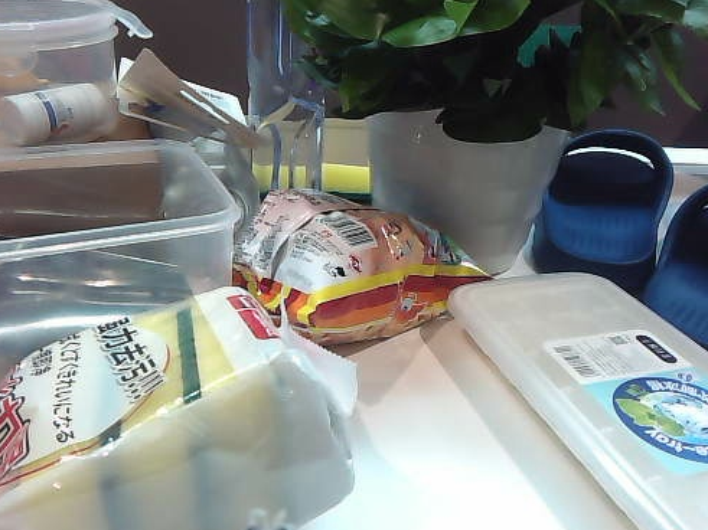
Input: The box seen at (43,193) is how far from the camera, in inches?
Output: 16.5 inches
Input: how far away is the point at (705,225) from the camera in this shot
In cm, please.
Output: 50.6 centimetres
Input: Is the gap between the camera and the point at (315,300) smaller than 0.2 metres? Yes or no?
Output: no
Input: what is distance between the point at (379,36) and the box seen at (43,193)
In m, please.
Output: 0.234 metres
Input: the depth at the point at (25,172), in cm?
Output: 41.0 centimetres
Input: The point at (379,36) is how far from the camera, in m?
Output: 0.366 metres
